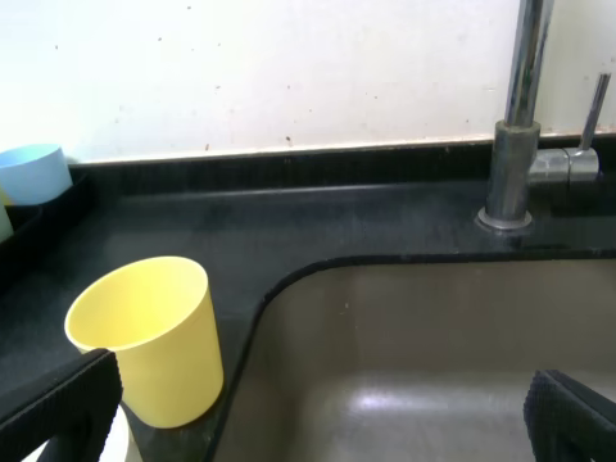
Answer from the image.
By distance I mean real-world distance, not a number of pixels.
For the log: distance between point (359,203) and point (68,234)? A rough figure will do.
About 0.31 m
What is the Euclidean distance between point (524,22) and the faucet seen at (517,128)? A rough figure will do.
About 0.08 m
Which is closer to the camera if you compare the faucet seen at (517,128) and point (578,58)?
The faucet seen at (517,128)
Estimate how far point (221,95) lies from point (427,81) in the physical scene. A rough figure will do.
About 0.23 m
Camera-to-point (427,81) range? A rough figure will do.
About 0.44 m
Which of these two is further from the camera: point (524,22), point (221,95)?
Point (221,95)
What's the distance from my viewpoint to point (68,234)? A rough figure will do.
About 0.46 m
